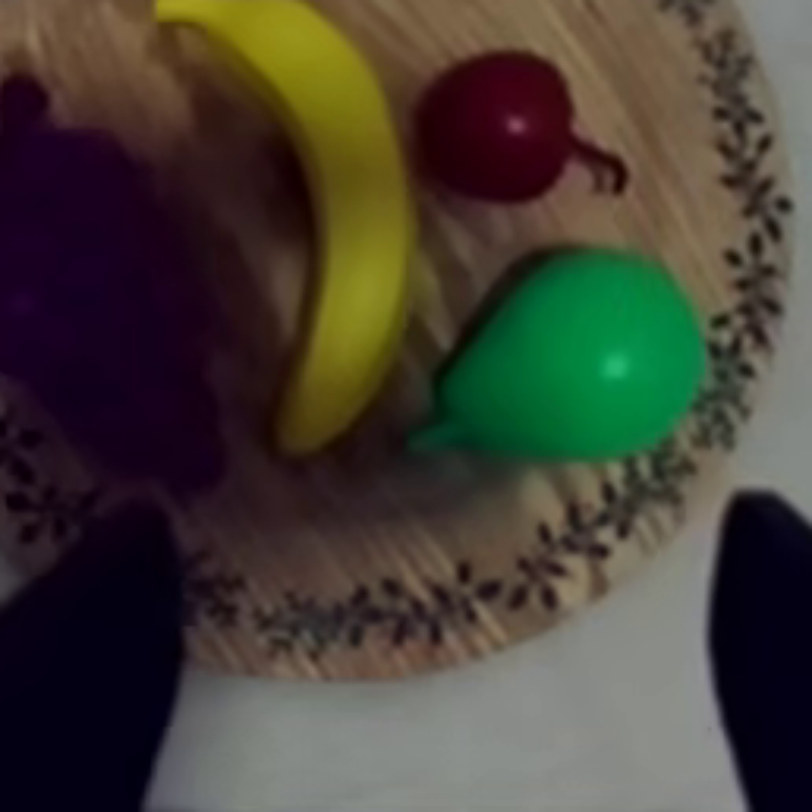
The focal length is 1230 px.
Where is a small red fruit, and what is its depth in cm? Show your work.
Location: (498, 124)
Opposite edges: (416, 142), (575, 116)
Apparent size = sqrt((575 - 416)**2 + (142 - 116)**2) = 161 px
Physical size ~ 4.9 cm
Depth = focal length * physical size / apparent size = 1230 * 4.9 / 161 = 37.4 cm
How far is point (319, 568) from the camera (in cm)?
36.1
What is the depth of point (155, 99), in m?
0.367
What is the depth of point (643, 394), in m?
0.343
